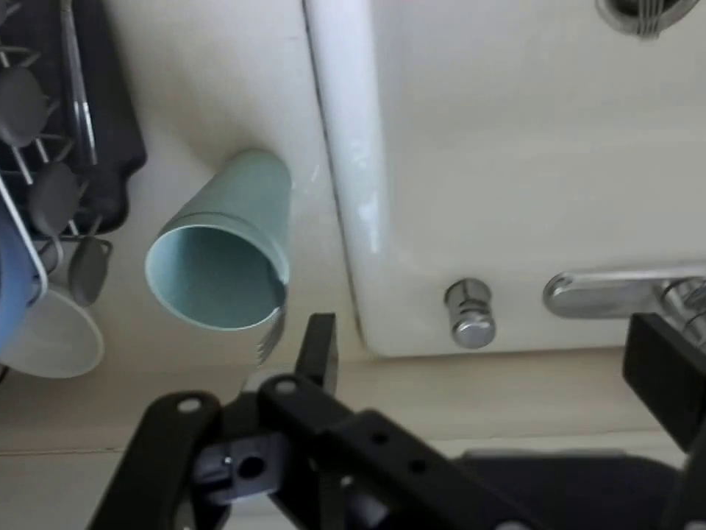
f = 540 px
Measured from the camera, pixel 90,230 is eighteen inches away.
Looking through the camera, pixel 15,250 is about fourteen inches away.
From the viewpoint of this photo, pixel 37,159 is sixteen inches away.
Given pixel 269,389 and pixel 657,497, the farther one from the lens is pixel 269,389.
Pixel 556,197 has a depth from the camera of eighteen inches.
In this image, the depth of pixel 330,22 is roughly fifteen inches.
